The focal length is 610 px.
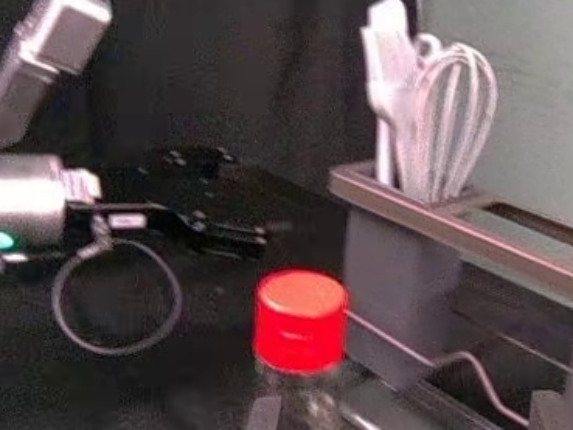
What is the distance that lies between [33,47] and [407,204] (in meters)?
0.205

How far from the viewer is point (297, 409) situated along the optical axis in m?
0.199

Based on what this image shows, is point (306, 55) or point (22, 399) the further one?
point (306, 55)

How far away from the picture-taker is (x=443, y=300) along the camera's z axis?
357 millimetres

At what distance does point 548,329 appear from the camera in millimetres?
532

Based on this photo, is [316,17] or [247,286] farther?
[316,17]

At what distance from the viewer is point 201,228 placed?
420 millimetres

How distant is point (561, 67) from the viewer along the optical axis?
31.16 inches

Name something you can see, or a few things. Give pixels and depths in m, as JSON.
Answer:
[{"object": "bottle", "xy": [302, 412], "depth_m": 0.199}]

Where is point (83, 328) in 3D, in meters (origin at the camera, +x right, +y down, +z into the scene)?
(-0.153, 0.086, 0.490)

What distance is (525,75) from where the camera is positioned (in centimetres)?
83.4

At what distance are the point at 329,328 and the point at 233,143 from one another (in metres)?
0.779

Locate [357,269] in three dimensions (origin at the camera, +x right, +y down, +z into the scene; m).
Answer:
(0.043, 0.032, 0.367)

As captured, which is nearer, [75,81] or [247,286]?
[247,286]

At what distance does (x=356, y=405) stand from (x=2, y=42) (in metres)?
0.609

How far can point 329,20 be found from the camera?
36.18 inches

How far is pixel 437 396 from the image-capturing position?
1.300 ft

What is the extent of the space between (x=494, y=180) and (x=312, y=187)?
0.306m
